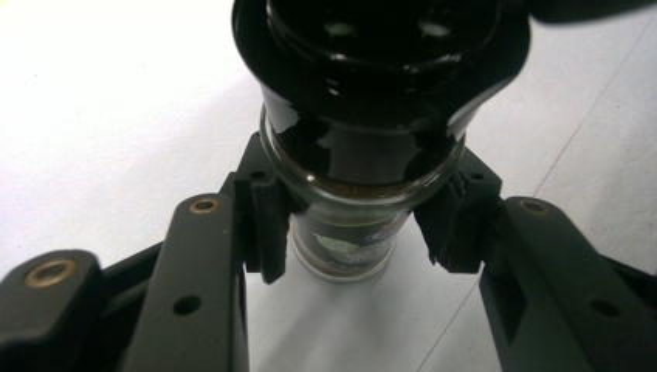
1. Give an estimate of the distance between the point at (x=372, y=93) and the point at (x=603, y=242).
Roughly 15.4 centimeters in a straight line.
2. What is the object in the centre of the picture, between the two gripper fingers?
A glass jar with a black top.
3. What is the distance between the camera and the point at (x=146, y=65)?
It's roughly 18.0 centimeters from the lens.
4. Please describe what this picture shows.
A black robotic gripper holds a small glass jar with a black top above or on a white surface marked by a thin dark line.
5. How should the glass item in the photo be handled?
Gently and upright, without squeezing too hard.
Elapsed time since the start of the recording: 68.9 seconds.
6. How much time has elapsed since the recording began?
The elapsed time is 68.9 seconds.
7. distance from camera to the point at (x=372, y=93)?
Close to 3.6 centimeters.
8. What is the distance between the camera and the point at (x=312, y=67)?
Somewhere near 3.6 centimeters.
